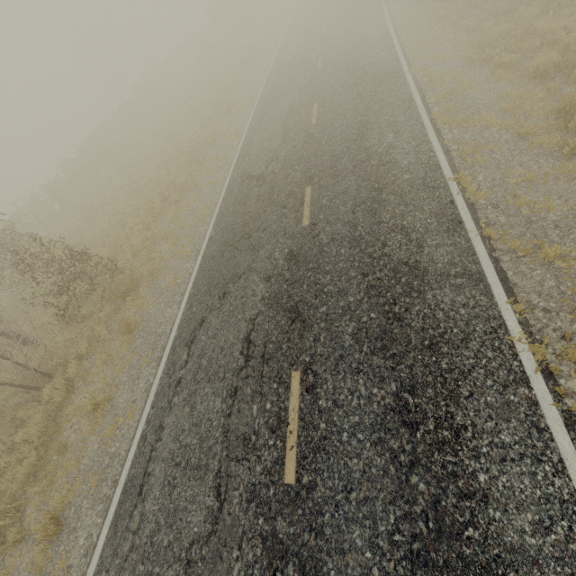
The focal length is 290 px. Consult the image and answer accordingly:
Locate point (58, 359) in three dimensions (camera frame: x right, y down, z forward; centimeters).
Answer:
(-710, 222, 892)

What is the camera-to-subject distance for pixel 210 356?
6551 mm

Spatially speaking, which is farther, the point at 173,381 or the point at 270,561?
the point at 173,381

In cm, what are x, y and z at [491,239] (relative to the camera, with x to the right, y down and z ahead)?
(405, -96, 573)

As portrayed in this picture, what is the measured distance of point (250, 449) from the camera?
16.3 feet

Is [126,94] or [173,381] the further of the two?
[126,94]

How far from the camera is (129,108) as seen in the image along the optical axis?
77.8 ft

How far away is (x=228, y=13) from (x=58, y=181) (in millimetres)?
25280

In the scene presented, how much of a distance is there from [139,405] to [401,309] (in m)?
6.27

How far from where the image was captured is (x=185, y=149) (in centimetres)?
1553

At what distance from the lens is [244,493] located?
4.59 metres

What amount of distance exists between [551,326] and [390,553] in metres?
4.04

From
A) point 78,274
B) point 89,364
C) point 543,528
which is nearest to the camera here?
point 543,528

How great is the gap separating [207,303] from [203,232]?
3.60m

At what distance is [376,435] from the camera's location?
14.3 feet

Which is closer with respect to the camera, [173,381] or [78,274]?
[173,381]

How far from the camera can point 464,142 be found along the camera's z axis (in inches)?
301

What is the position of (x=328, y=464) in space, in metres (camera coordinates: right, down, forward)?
(0.62, 2.68, 4.36)

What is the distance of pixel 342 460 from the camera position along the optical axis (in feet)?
14.2

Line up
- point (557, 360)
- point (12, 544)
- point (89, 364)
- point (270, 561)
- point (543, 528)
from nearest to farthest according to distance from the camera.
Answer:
point (543, 528) → point (270, 561) → point (557, 360) → point (12, 544) → point (89, 364)

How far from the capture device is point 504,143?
23.4 feet

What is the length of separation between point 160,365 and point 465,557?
654cm

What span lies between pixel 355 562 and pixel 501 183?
759 centimetres
